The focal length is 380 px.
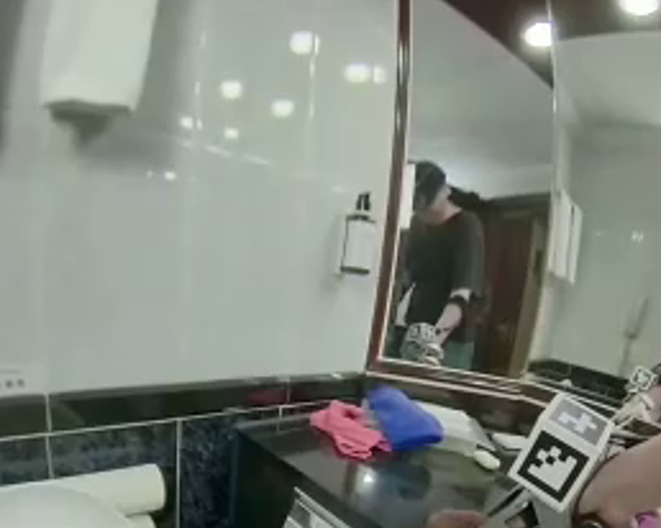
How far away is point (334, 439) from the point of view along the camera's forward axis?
2.231ft

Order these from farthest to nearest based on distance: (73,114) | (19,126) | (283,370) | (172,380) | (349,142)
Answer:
(349,142), (283,370), (172,380), (73,114), (19,126)

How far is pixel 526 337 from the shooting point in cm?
93.7

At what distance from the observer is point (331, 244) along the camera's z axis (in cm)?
83.6

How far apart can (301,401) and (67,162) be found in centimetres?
62.2

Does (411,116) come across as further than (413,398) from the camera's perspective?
Yes

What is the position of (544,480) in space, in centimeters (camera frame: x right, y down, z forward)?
(21.0, 18.2, 31.2)

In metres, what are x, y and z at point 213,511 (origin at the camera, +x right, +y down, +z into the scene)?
(-0.225, 0.490, 0.642)

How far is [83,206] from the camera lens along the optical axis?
50.7 cm

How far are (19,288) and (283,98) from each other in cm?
56.1

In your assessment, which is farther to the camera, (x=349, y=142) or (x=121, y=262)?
(x=349, y=142)

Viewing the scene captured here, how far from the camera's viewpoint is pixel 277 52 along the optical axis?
74.3cm

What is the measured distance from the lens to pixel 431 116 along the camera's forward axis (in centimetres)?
98.8

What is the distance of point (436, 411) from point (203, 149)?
2.211 feet

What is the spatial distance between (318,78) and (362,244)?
13.59 inches

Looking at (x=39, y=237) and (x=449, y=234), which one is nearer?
(x=39, y=237)

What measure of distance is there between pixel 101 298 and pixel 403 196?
70.5 cm

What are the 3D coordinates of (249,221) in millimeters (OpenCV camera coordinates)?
(-140, -78, 702)

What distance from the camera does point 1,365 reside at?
410 millimetres

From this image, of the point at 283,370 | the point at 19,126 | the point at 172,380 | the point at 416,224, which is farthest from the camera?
the point at 416,224

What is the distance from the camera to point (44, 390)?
1.473 ft

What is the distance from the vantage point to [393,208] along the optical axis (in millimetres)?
953

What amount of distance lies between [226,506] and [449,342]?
649mm
